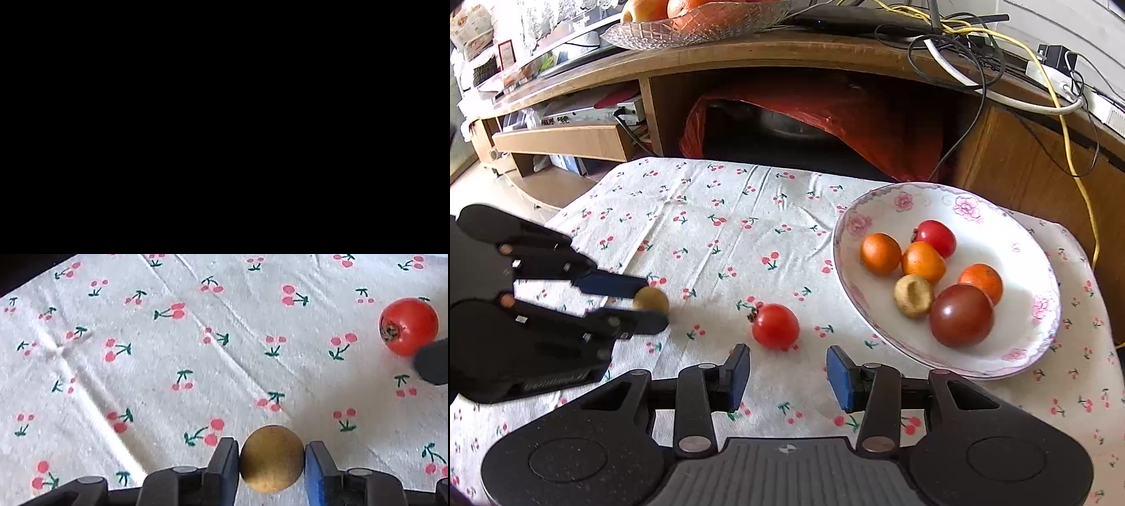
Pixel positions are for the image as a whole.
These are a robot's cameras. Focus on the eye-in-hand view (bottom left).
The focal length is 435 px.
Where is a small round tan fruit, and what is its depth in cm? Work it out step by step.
Pixel: (271, 459)
Endpoints: (272, 425), (272, 493)
Apparent size = 493 - 425 = 68 px
Real size ~ 2.3 cm
Distance = focal length * real size / apparent size = 435 * 2.3 / 68 = 14.7 cm
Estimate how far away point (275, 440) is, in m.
0.143
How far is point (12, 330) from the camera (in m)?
0.225
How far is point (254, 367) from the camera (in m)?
0.203
